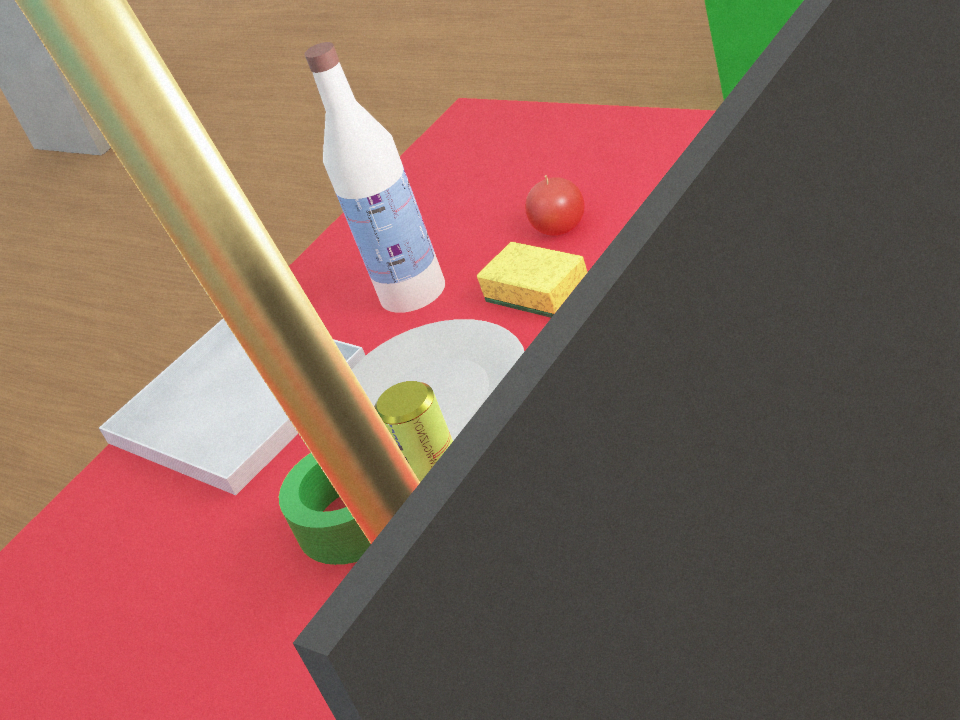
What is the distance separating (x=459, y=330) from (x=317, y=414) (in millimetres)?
538

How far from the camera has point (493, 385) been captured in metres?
1.318

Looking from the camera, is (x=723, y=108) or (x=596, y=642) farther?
(x=723, y=108)

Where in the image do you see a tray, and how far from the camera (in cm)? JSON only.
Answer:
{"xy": [209, 414], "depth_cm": 142.1}

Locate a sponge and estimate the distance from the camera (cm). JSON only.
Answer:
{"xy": [531, 278], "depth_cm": 138.8}

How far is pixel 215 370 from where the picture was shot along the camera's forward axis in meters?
1.483

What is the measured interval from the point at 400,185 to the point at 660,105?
2068 mm

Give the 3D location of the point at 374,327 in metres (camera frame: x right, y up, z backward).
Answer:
(-0.115, 0.035, -1.465)

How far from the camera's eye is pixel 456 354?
137.5 centimetres

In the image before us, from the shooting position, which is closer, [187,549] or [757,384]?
[757,384]

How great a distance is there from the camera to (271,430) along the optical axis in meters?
1.368

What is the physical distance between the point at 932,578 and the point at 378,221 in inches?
25.73

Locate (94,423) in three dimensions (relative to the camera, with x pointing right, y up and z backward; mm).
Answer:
(-847, -140, -2958)

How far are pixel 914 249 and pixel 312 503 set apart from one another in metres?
0.572

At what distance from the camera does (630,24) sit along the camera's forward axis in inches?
147.34

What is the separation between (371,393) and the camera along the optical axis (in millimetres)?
1359

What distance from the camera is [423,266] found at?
4.751 ft

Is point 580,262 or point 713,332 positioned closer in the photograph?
point 713,332

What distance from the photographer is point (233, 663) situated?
113.5cm
